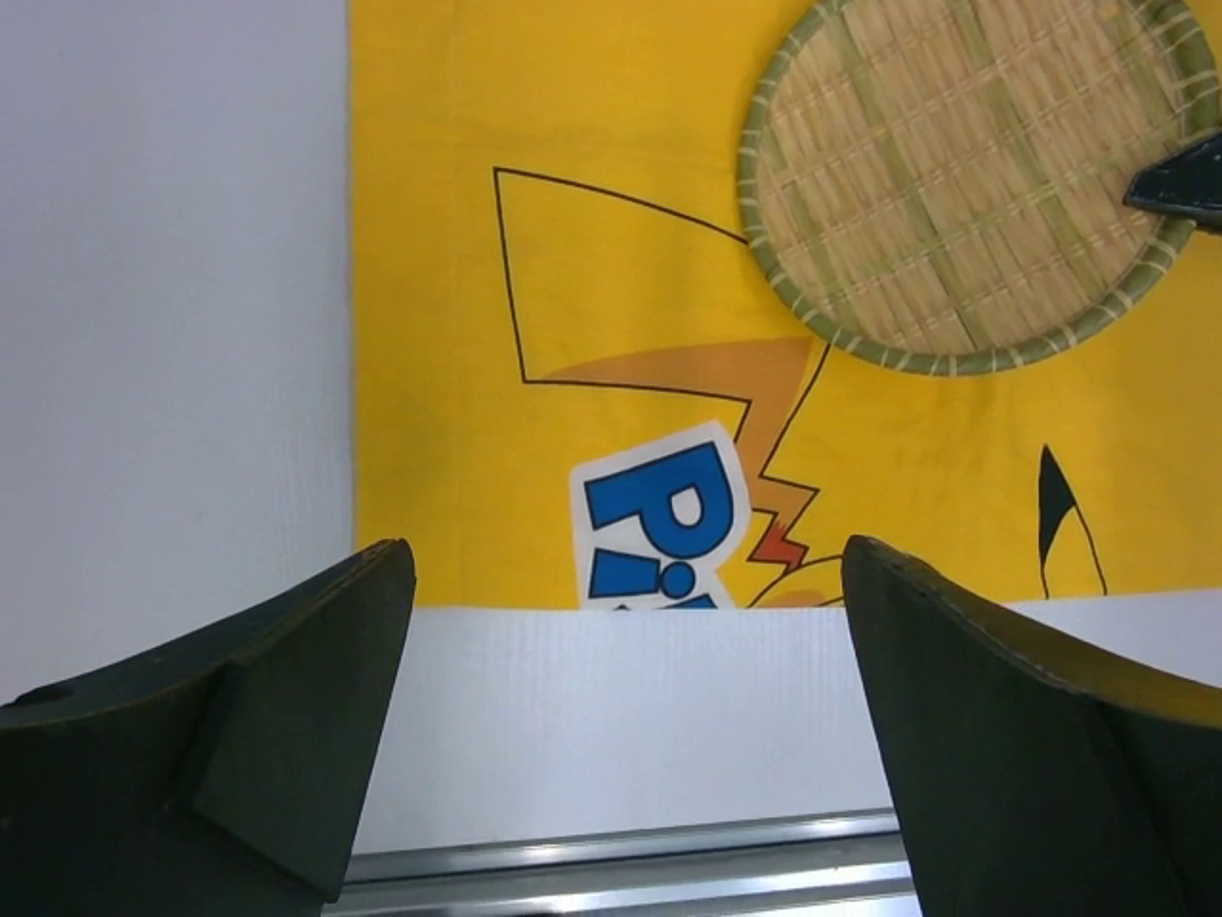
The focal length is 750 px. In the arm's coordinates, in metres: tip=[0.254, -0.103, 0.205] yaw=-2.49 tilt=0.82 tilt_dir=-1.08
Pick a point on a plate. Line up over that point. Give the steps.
Plate: at (965, 172)
Where the gripper would land: (563, 478)
Offset right in the picture ≈ 0.186 m
Offset up in the picture ≈ 0.138 m
Picture right, in the arm's axes = (cos(yaw), sin(yaw)) = (cos(-2.49), sin(-2.49)) = (-0.795, -0.606)
Picture up, in the arm's axes = (-sin(yaw), cos(yaw)) = (0.606, -0.795)
Move = offset right × picture right + offset up × picture up = 0.186 × (-0.795, -0.606) + 0.138 × (0.606, -0.795) = (-0.064, -0.222) m
New position = tip + move = (0.254, -0.103) + (-0.064, -0.222) = (0.190, -0.325) m
Distance to move = √((-0.064)² + (-0.222)²) = 0.231 m
Already lined up (within 0.02 m)? 0.231 ≥ 0.02, so no
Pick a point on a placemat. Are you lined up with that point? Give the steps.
Placemat: at (554, 289)
Where the gripper would land: (563, 478)
Offset right in the picture ≈ -0.003 m
Offset up in the picture ≈ 0.083 m
Picture right, in the arm's axes = (cos(yaw), sin(yaw)) = (cos(-2.49), sin(-2.49)) = (-0.795, -0.606)
Picture up, in the arm's axes = (-sin(yaw), cos(yaw)) = (0.606, -0.795)
Move = offset right × picture right + offset up × picture up = -0.003 × (-0.795, -0.606) + 0.083 × (0.606, -0.795) = (0.053, -0.064) m
New position = tip + move = (0.254, -0.103) + (0.053, -0.064) = (0.307, -0.167) m
Distance to move = √(0.053² + (-0.064)²) = 0.083 m
Lined up (within 0.02 m)? 0.083 ≥ 0.02, so no
